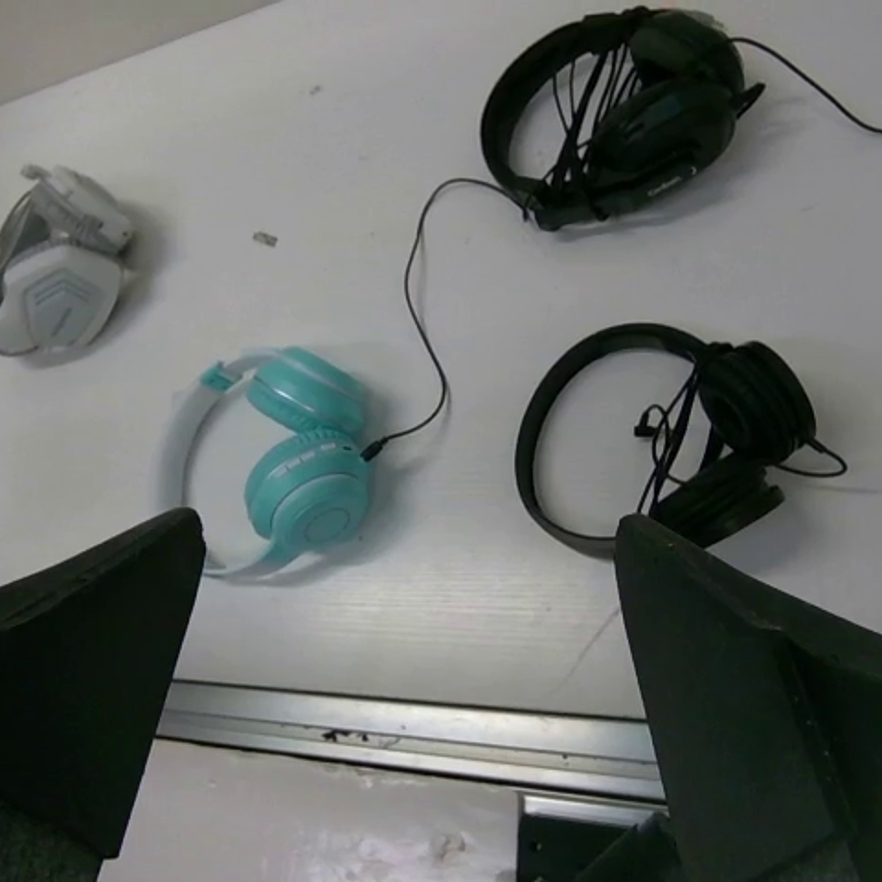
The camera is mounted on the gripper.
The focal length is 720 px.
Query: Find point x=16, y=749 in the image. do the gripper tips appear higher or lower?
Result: The gripper tips are higher in the image.
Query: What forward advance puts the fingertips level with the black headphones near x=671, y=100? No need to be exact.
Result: Measured along the approach axis, the fingertips are short of the black headphones near x=671, y=100 by 37 cm.
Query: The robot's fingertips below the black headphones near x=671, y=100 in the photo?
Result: Yes.
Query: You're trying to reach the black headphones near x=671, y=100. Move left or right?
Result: The lateral correction needed for the black headphones near x=671, y=100 is to the right.
